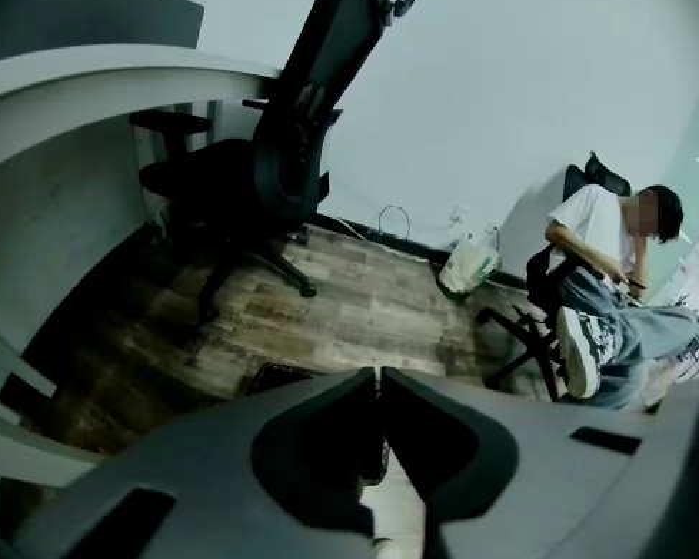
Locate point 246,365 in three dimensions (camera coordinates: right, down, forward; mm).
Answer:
(-333, 277, 656)

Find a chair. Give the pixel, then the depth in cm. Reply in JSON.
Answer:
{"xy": [279, 143], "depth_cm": 44.8}

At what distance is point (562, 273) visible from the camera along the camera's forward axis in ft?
1.852

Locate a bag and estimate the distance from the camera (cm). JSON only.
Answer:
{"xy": [468, 262], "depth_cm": 99.7}

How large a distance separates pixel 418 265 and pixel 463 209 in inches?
16.83

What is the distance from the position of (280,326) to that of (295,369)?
394mm

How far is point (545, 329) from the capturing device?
41.53 inches

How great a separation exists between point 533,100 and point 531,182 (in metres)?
0.440

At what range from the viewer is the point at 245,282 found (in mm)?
874

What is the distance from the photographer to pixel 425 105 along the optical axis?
73.7 centimetres

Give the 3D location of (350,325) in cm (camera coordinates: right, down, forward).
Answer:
(0.4, 18.4, 86.1)

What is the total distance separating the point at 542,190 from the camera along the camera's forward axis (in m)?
0.886

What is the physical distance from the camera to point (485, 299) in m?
1.201

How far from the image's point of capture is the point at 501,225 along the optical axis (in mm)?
1089

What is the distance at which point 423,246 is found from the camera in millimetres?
1271

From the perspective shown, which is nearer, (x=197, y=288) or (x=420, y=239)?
(x=197, y=288)

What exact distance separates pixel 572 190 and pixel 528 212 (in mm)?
366

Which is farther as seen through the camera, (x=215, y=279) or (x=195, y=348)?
(x=215, y=279)

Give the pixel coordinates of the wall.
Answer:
[522,42]

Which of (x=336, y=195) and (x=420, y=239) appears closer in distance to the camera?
(x=336, y=195)
